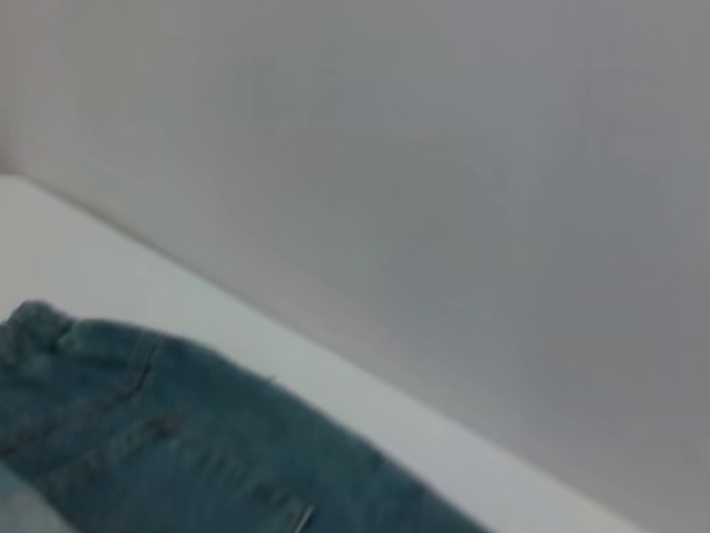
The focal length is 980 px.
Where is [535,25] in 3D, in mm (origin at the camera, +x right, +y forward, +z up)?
(75, 403, 100)

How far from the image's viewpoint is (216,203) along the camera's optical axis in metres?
0.624

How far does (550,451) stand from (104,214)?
0.407 metres

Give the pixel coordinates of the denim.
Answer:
(62, 462)

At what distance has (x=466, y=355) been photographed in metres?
0.504

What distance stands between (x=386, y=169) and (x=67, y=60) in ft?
1.039

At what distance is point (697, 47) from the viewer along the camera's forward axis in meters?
0.356

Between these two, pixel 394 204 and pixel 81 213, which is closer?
pixel 394 204

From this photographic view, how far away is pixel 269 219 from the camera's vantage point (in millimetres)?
589

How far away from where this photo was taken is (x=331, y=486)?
433 millimetres

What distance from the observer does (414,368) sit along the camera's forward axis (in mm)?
537

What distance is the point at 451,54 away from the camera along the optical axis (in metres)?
0.441

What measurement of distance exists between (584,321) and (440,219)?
88mm

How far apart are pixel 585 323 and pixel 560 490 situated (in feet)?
0.280

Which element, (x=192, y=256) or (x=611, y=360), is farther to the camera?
(x=192, y=256)

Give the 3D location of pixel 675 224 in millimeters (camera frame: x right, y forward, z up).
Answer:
(126, 390, 17)

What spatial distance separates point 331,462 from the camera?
1.466 feet
